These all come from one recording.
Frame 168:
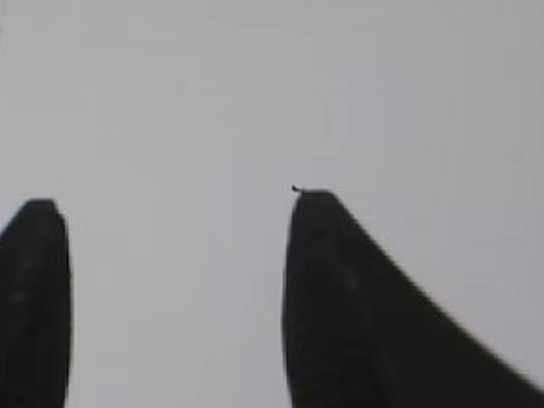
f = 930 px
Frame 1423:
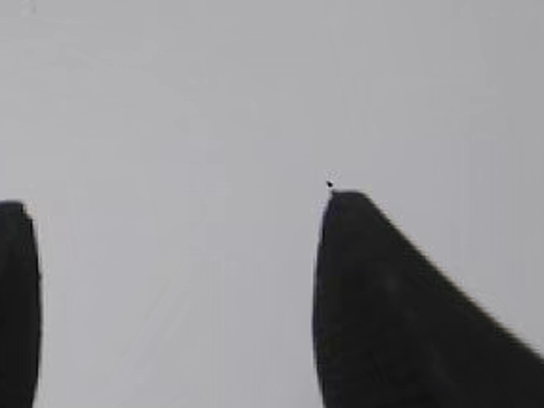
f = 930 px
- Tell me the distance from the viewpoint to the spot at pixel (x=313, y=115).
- around 0.409 m
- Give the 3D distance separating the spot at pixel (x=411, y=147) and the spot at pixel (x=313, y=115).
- around 0.043 m
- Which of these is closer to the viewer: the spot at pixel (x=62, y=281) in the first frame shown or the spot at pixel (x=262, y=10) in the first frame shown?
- the spot at pixel (x=62, y=281) in the first frame shown
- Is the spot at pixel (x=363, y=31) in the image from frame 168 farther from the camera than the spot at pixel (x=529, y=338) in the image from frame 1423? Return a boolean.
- true
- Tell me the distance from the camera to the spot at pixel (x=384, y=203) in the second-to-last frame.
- around 0.395 m
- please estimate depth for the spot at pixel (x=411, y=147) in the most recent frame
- around 0.406 m
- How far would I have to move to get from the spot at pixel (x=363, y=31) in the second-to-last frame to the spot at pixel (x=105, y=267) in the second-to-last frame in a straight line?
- around 0.170 m
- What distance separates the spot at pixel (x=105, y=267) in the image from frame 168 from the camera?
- around 0.363 m
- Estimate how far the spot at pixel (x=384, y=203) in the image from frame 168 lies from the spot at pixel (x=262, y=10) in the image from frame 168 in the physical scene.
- around 0.112 m
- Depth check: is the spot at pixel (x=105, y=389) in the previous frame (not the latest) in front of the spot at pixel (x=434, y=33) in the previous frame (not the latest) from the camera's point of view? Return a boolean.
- true
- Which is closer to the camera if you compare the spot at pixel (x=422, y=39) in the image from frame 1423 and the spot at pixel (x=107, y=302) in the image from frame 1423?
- the spot at pixel (x=107, y=302) in the image from frame 1423
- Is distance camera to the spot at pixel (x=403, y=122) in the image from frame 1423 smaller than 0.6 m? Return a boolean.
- true
